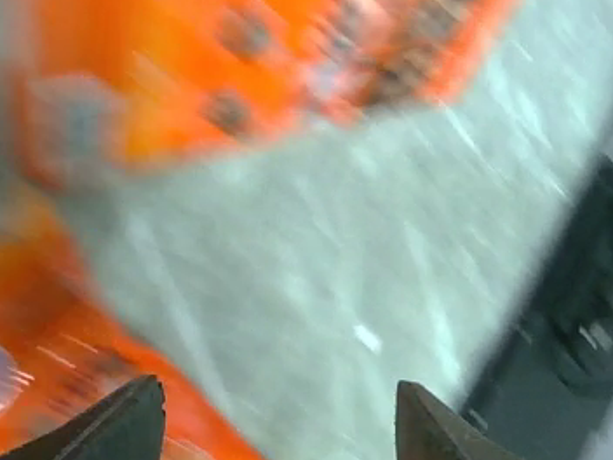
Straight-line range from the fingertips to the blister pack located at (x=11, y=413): 9.1 centimetres.
